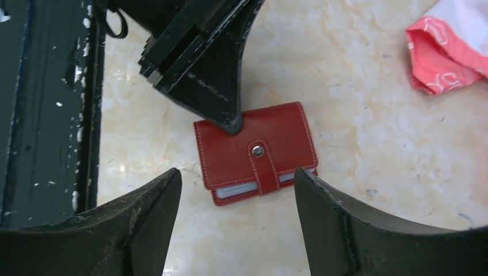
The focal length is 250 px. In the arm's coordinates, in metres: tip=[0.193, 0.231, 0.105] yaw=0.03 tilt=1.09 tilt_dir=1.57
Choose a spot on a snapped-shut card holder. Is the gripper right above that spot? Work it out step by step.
Snapped-shut card holder: at (250, 161)
Spot straight below the gripper: (233, 181)
Error right in the image ≈ 0.015 m
Error up in the image ≈ 0.019 m
Image right, in the arm's axes = (cos(yaw), sin(yaw)) = (cos(0.03), sin(0.03)) = (1.000, 0.030)
Image up, in the arm's axes = (-sin(yaw), cos(yaw)) = (-0.030, 1.000)
Move = error right * image right + error up * image up = 0.015 * (1.000, 0.030) + 0.019 * (-0.030, 1.000) = (0.014, 0.019) m
New position = tip + move = (0.193, 0.231) + (0.014, 0.019) = (0.207, 0.250) m
Distance to move = sqrt(0.014^2 + 0.019^2) = 0.024 m
Lined up (within 0.02 m)? 0.024 >= 0.02, so no
